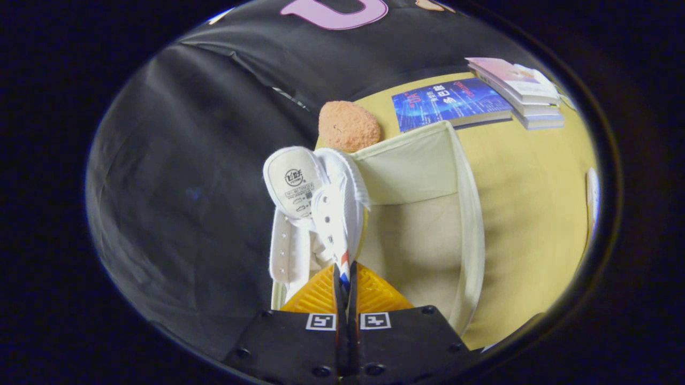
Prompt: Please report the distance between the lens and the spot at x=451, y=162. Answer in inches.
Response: 6.2 in or so.

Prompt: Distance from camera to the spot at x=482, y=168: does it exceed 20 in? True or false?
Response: false

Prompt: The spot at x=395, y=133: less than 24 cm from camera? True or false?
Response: false

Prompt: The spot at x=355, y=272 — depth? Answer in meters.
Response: About 0.115 m from the camera.

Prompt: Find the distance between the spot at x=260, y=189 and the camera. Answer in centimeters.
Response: 51.3 cm or so.

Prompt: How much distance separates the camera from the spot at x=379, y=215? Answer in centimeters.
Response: 30.9 cm or so.

